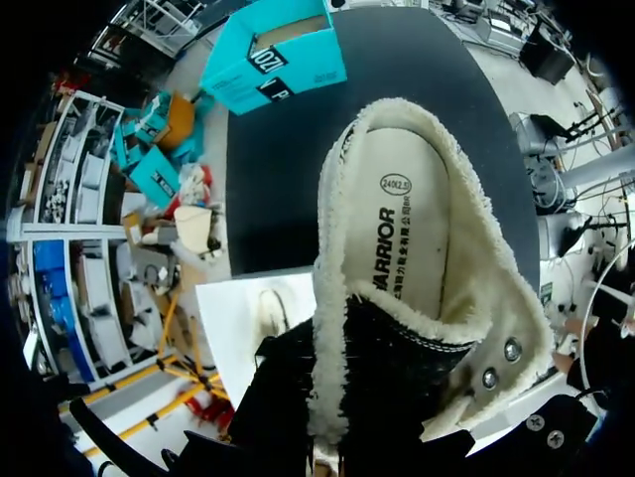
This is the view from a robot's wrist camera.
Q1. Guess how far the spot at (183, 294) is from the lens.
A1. About 1476 mm.

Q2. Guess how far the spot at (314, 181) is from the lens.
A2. About 385 mm.

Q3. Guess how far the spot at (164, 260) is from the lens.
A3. About 1126 mm.

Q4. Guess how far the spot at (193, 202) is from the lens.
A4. About 1248 mm.

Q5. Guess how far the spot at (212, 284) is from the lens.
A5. About 285 mm.

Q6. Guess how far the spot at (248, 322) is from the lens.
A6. About 400 mm.

